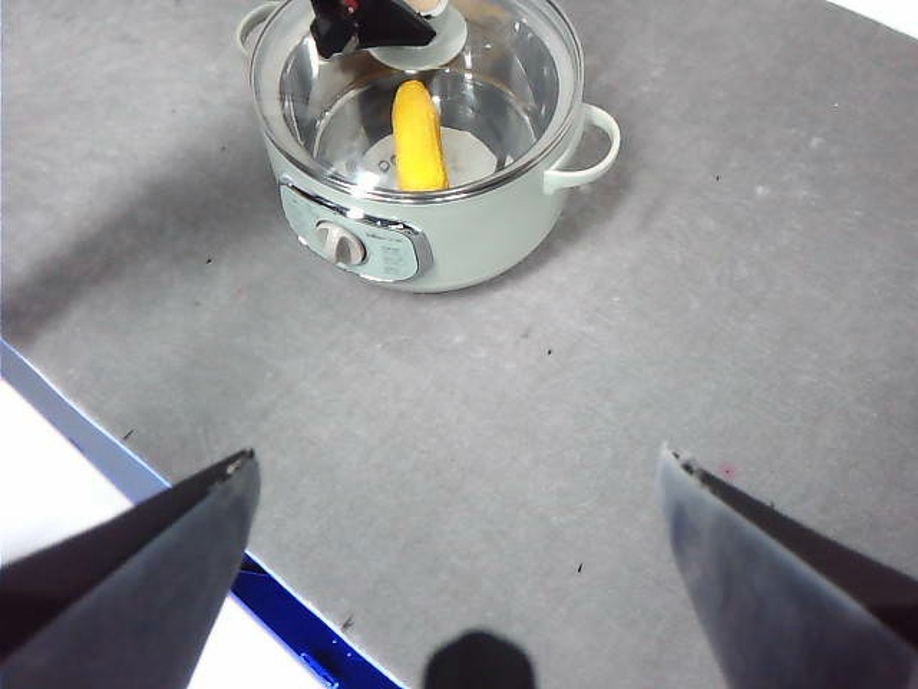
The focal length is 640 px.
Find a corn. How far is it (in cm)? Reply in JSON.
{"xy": [418, 135], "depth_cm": 51.4}
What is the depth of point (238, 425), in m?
0.494
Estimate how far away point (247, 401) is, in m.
0.502
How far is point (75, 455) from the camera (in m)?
0.487
